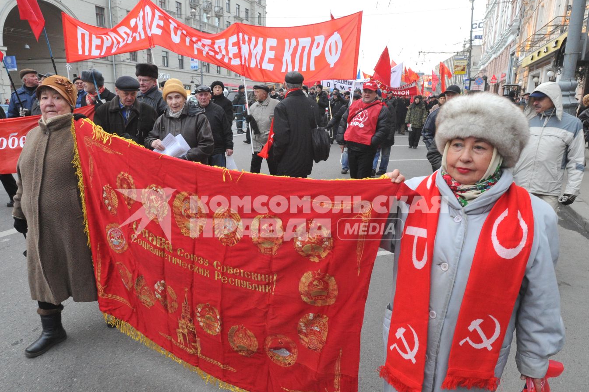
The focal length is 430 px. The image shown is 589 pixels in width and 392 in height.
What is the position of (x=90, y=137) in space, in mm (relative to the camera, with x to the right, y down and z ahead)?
(-1359, -387, 2811)

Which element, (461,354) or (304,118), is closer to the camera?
(461,354)

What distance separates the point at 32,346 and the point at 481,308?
2955 millimetres

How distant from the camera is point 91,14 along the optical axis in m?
37.2

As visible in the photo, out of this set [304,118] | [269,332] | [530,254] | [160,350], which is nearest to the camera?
[530,254]

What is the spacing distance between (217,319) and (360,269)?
2.93 ft

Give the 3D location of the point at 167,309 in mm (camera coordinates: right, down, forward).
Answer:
(-795, 711, 2593)

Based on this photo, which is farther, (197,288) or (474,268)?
(197,288)

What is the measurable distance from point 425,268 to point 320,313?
647 mm

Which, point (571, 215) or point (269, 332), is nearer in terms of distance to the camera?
point (269, 332)

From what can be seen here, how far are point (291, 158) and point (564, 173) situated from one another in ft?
9.37

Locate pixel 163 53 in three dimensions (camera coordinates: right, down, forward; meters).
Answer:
(-13.72, -14.74, 44.72)

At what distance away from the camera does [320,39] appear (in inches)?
270

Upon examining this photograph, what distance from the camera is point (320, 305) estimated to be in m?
2.08

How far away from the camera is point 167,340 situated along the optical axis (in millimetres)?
2635

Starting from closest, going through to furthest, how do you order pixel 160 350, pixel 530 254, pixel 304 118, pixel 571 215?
pixel 530 254 < pixel 160 350 < pixel 304 118 < pixel 571 215

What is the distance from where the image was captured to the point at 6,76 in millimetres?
29855

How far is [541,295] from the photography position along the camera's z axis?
1560 millimetres

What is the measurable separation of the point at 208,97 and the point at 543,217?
5838 mm

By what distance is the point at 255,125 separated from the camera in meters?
7.06

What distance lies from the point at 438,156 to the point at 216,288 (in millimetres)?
3292

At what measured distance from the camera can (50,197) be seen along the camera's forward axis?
2812mm

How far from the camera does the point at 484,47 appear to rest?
251ft
